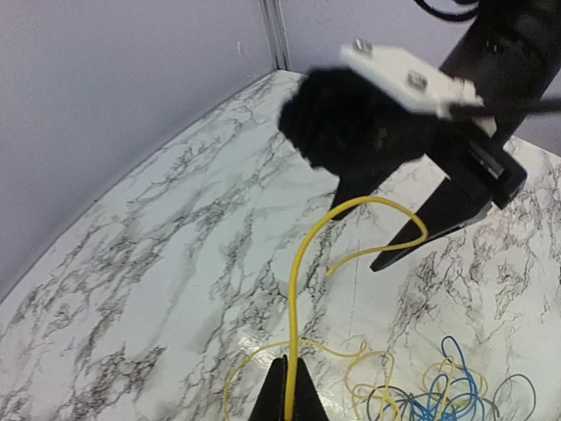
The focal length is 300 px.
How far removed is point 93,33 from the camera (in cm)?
34.8

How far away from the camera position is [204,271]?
0.329 meters

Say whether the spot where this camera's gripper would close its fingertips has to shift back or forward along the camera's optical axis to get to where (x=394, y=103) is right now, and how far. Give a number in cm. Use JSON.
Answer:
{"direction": "back", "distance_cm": 2.6}

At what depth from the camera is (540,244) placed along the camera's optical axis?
0.264 metres

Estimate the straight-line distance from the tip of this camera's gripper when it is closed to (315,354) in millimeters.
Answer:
175

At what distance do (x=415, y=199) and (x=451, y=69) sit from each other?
0.237m

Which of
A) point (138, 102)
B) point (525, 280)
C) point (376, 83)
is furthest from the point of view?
point (138, 102)

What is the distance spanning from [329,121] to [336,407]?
23.7 cm

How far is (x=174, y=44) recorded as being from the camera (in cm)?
47.2

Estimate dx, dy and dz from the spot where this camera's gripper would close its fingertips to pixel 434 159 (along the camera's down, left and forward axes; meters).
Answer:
(-0.080, -0.068, 0.031)

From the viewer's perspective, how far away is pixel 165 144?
0.527 metres

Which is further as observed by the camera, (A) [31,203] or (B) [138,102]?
(B) [138,102]

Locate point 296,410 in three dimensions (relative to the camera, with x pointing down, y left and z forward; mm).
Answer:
(48, -3, 62)

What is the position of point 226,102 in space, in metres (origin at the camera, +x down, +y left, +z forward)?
(-0.242, 0.126, 0.590)

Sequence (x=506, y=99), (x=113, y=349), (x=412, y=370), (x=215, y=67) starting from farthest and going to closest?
1. (x=215, y=67)
2. (x=113, y=349)
3. (x=412, y=370)
4. (x=506, y=99)

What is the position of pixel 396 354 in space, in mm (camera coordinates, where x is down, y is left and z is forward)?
(125, -100, 235)

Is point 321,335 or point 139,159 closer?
point 321,335

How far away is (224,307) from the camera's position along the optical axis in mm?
296

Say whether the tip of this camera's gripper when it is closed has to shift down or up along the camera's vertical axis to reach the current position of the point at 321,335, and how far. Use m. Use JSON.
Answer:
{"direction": "down", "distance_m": 0.058}

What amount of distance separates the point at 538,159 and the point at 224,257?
0.492 metres

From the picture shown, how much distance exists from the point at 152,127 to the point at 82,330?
388 mm

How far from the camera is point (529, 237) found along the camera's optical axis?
27.4cm

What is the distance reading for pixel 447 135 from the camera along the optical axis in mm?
119

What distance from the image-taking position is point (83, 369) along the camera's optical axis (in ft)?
0.865

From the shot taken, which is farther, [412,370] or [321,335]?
[321,335]

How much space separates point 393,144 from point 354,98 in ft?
0.060

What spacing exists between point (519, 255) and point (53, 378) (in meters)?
0.586
